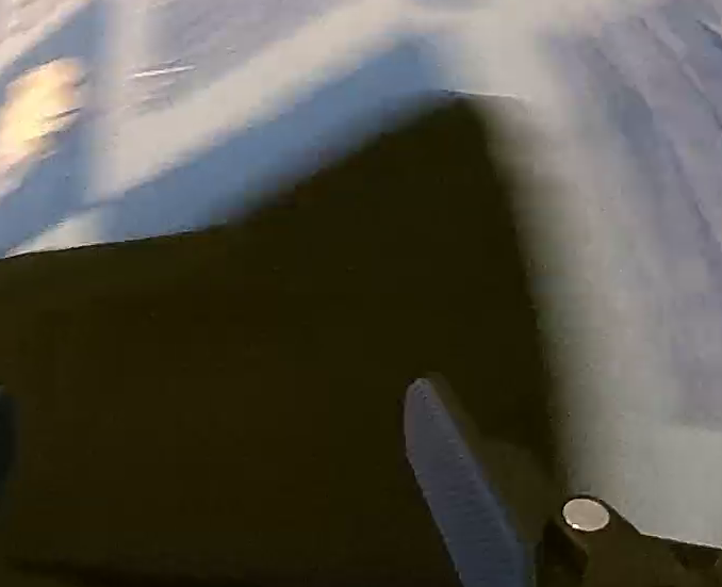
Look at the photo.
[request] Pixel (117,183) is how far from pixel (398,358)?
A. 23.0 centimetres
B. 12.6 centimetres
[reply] A.
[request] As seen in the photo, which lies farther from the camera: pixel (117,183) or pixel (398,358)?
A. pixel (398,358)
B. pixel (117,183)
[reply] B.
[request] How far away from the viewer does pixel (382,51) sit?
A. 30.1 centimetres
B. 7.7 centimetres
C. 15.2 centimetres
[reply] A.
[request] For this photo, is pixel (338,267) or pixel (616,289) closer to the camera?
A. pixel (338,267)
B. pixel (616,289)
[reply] B.
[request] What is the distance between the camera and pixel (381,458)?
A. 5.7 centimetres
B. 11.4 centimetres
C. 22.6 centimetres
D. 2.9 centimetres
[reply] C.
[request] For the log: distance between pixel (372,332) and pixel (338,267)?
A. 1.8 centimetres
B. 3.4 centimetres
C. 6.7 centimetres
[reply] B.
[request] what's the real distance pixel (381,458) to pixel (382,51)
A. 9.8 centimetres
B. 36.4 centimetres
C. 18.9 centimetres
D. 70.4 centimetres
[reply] C.
